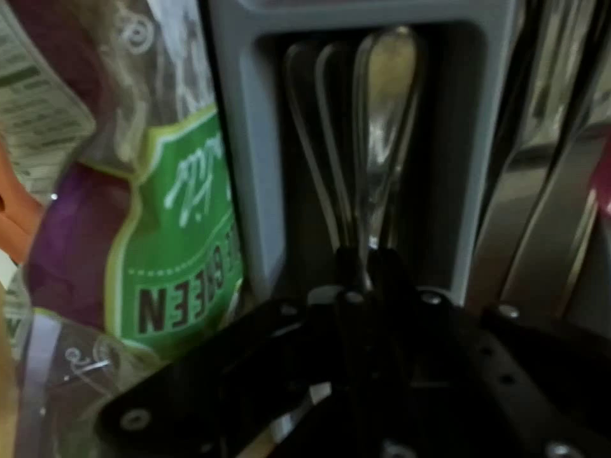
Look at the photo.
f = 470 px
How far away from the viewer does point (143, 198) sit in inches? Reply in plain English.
Point (143, 198) appears at a camera distance of 3.8 inches.
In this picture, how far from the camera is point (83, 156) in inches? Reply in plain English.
Seen from the camera, point (83, 156) lies at a depth of 4.2 inches.
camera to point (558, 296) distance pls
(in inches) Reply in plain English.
The photo places point (558, 296) at a depth of 7.3 inches.
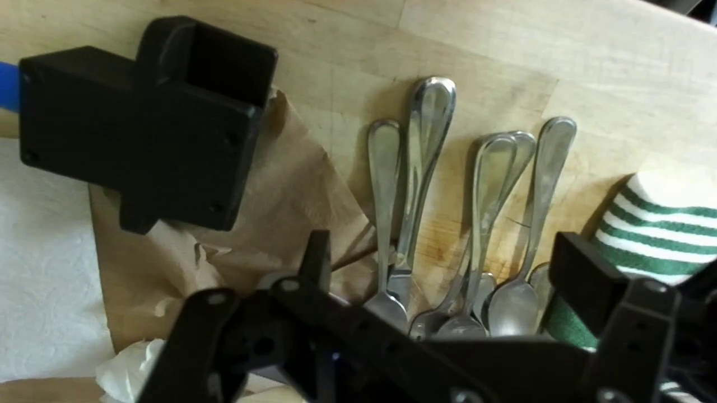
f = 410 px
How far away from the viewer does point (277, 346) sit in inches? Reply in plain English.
Point (277, 346) appears at a camera distance of 4.6 inches.
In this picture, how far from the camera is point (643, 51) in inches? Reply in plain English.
Seen from the camera, point (643, 51) lies at a depth of 8.4 inches.
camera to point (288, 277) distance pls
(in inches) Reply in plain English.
The photo places point (288, 277) at a depth of 4.6 inches.
